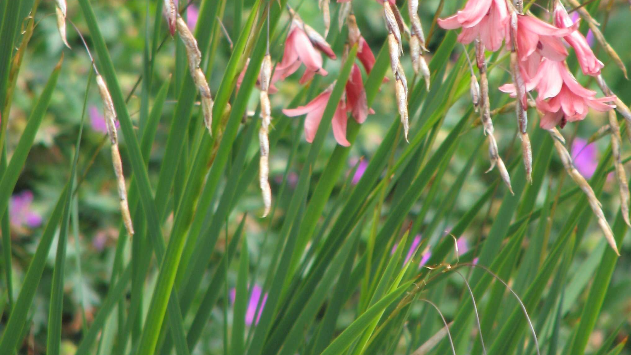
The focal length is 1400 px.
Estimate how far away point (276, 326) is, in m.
0.46
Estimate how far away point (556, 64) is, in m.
0.41
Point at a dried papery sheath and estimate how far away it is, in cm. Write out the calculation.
Location: (114, 152)
Edges: (97, 72), (130, 234)
Apparent span = sqrt((130 - 97)^2 + (234 - 72)^2) = 165 px
True span ≈ 4.9 cm
Distance = focal length * true span / apparent span = 1400 * 4.9 / 165 = 41.6 cm
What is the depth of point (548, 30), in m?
0.40
